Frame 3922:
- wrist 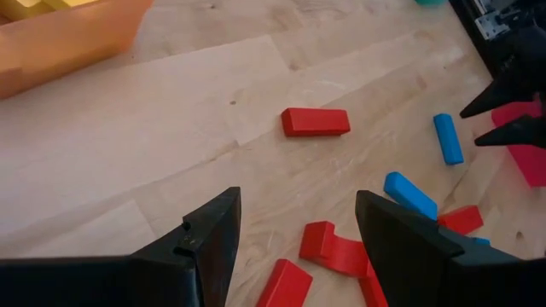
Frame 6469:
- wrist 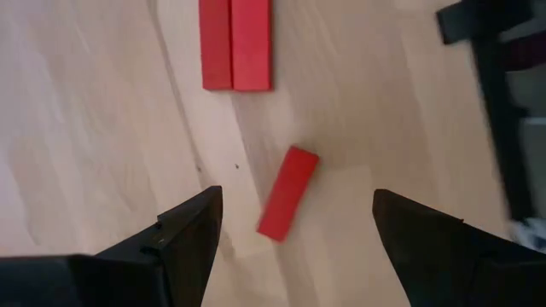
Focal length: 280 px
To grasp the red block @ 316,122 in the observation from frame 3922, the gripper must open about 2.8 centimetres.
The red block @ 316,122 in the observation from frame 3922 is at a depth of 27.6 centimetres.
